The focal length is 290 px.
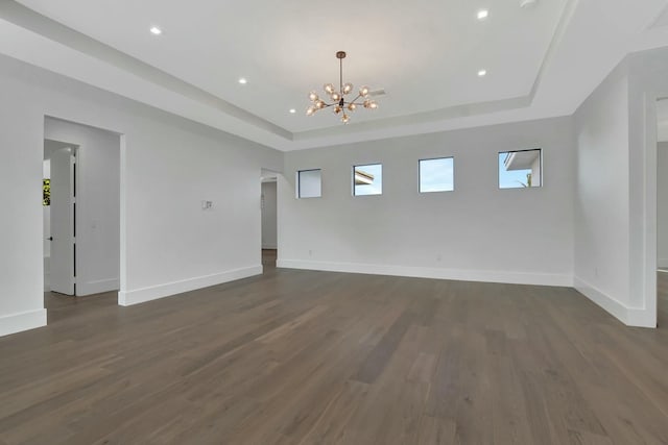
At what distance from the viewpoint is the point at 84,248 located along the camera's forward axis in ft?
16.5

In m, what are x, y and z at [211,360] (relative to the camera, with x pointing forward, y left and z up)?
(2.61, 1.09, -1.22)

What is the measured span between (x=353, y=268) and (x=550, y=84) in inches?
194

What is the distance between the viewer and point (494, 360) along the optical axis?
101 inches

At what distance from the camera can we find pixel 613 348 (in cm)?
279

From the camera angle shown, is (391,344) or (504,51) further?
(504,51)

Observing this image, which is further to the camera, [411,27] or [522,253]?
[522,253]

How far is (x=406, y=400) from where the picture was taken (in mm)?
1992

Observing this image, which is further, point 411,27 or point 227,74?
point 227,74

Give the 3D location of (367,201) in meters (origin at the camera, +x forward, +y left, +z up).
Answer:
(6.96, -0.80, 0.49)

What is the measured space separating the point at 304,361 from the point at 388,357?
75 cm

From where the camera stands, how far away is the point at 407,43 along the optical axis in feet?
11.2

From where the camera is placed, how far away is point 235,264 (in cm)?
632

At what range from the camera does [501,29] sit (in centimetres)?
320

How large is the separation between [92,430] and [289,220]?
247 inches

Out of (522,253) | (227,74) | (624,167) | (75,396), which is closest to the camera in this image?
(75,396)

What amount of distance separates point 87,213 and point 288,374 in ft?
16.3

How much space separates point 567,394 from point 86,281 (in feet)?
21.7

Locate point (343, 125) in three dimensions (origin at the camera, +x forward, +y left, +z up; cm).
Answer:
(645, -22, 212)

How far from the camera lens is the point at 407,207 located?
6.54 metres

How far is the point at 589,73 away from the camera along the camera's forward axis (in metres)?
3.75

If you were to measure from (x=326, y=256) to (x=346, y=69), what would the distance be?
4479 mm

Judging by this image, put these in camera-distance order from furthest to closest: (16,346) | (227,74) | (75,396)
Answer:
(227,74), (16,346), (75,396)
